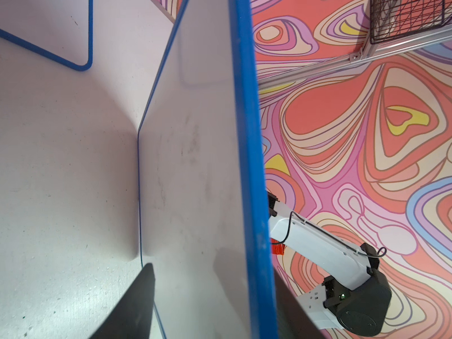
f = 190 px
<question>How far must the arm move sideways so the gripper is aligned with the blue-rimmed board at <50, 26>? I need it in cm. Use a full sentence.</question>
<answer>The left-right offset of the blue-rimmed board at <50, 26> with respect to the end effector is 17.7cm left.</answer>
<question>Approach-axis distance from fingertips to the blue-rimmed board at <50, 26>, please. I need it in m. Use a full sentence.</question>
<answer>The along-axis distance from the fingertips to the blue-rimmed board at <50, 26> works out to 0.209m.</answer>
